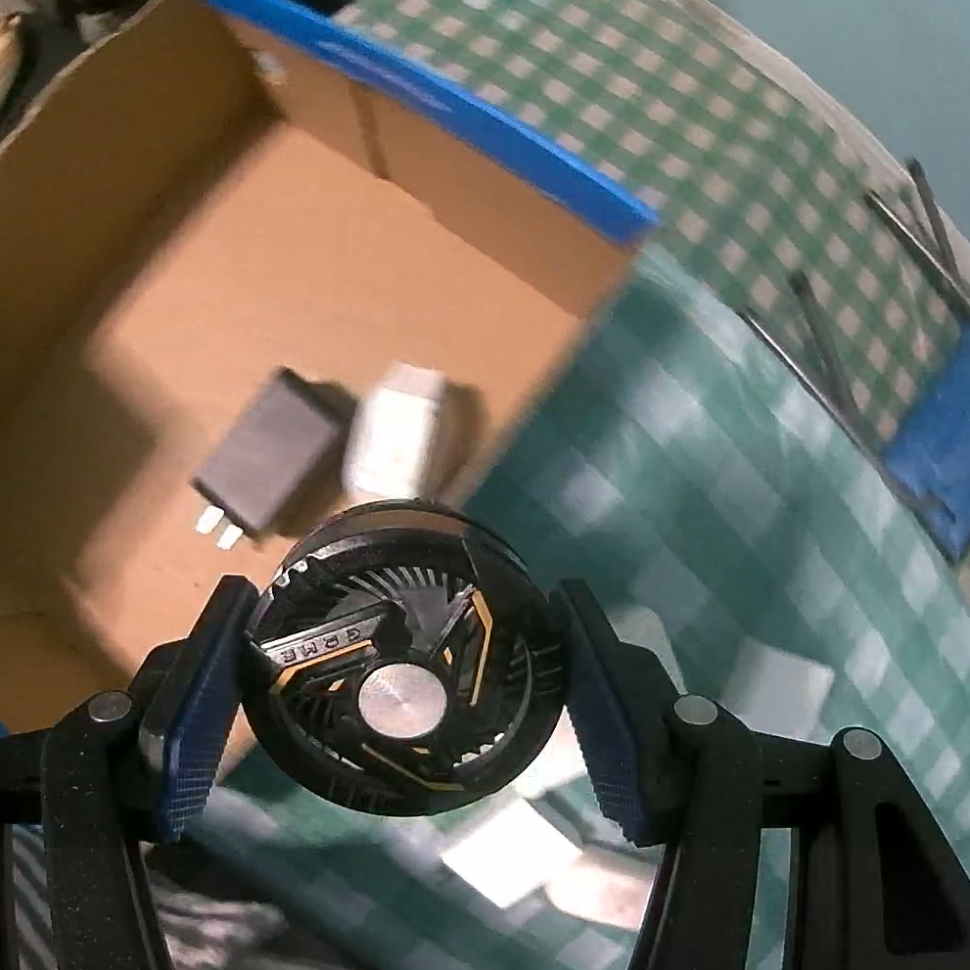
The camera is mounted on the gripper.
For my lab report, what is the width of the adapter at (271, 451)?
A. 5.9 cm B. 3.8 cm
B. 3.8 cm

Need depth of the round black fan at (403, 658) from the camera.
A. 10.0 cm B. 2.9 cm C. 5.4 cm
A. 10.0 cm

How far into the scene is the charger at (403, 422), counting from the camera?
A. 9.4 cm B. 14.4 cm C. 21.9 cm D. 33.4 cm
C. 21.9 cm

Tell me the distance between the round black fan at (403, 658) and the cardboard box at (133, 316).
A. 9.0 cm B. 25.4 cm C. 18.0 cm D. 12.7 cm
B. 25.4 cm

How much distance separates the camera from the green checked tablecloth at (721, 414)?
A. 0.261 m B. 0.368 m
A. 0.261 m

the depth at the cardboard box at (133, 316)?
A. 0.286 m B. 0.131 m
A. 0.286 m

